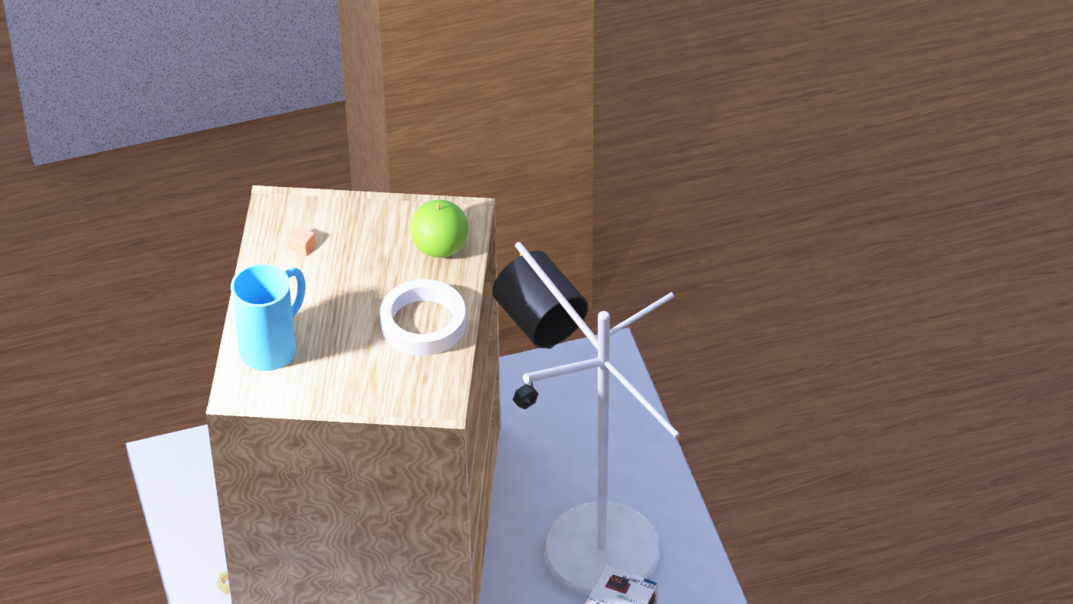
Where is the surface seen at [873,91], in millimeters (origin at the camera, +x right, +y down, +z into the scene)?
(625, -390, 5815)

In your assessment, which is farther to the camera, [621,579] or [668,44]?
[668,44]

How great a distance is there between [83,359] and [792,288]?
4.055ft

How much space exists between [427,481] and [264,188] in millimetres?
453

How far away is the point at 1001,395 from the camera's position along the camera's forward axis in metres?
5.311

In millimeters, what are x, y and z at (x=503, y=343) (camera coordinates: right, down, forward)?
(-56, 72, 5402)

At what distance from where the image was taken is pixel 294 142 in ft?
18.830

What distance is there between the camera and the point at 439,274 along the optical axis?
3.798 meters

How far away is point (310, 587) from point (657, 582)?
0.430 m

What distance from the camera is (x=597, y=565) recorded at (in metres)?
4.023

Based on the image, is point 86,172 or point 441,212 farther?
point 86,172

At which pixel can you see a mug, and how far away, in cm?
(266, 314), 362.5 cm

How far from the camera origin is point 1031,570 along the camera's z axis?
5060 millimetres

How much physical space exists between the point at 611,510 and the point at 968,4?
86.22 inches

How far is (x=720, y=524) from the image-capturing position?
5.130 metres

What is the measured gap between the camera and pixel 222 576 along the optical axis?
4.018 metres

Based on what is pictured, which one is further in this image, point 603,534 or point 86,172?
point 86,172

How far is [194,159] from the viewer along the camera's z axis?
5.713 m
